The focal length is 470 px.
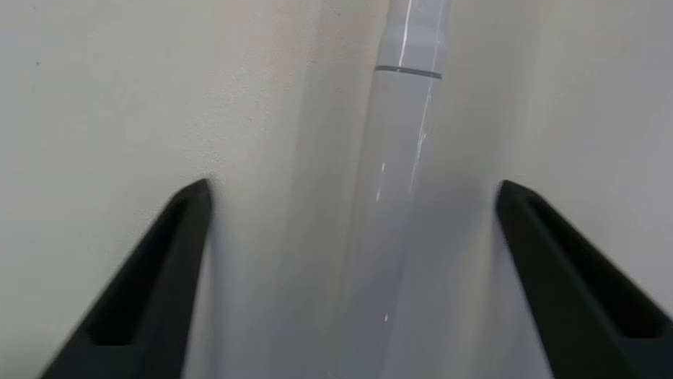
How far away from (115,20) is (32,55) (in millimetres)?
24

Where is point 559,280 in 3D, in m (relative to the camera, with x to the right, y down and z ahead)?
(0.043, 0.018, 0.089)

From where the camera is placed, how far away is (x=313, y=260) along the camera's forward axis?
0.425 feet

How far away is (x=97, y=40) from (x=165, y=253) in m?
0.06

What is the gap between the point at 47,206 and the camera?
0.413 feet

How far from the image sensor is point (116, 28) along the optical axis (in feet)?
0.39

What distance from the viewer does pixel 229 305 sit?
0.13 meters

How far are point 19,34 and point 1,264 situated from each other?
0.06m

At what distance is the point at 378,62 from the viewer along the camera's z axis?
0.12 metres

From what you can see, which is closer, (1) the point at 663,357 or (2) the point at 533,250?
(1) the point at 663,357

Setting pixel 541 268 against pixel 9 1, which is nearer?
pixel 541 268

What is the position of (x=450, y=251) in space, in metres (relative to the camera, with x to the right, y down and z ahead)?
(0.032, 0.017, 0.130)

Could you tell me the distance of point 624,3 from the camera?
11.9 cm

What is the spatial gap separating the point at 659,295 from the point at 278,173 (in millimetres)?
114

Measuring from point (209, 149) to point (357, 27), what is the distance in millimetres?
49

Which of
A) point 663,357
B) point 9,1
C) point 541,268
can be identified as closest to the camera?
point 663,357

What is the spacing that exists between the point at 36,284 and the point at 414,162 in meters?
0.11

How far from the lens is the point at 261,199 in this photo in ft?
0.41

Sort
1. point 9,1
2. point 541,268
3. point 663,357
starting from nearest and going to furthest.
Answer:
point 663,357 → point 541,268 → point 9,1

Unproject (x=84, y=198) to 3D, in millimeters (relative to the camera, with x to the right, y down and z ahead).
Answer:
(-69, 2, 126)

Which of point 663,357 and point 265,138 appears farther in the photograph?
point 265,138

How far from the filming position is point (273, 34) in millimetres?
119

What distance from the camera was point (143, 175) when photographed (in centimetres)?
12.5
